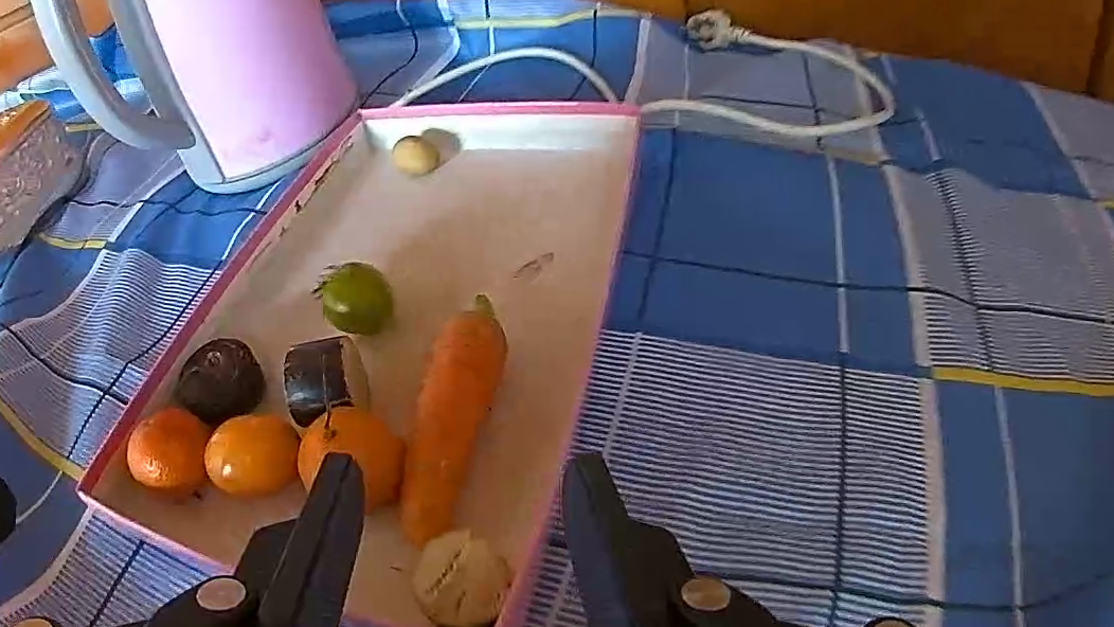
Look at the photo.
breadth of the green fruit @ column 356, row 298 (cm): 3.3
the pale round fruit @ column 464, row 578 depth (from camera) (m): 0.183
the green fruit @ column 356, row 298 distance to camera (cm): 29.3
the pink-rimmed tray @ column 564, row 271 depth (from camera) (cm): 30.8
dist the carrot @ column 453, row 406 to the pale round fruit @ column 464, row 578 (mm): 68
